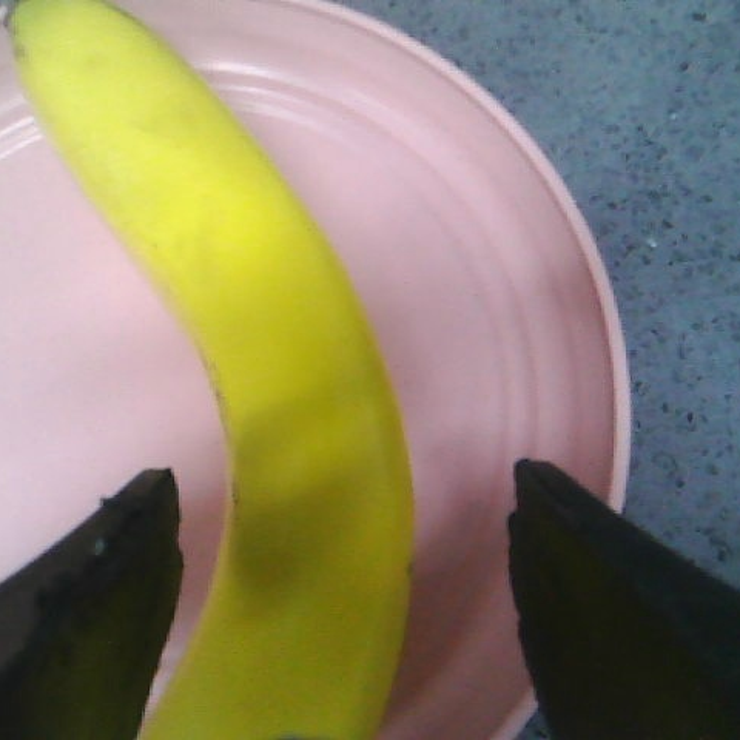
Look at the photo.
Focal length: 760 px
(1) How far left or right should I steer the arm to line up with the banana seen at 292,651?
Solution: 8 mm to the left
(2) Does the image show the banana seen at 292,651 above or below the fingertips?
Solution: below
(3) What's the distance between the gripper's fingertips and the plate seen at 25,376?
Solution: 101 mm
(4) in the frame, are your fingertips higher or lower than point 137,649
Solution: higher
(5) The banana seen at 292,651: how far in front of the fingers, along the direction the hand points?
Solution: 8 mm
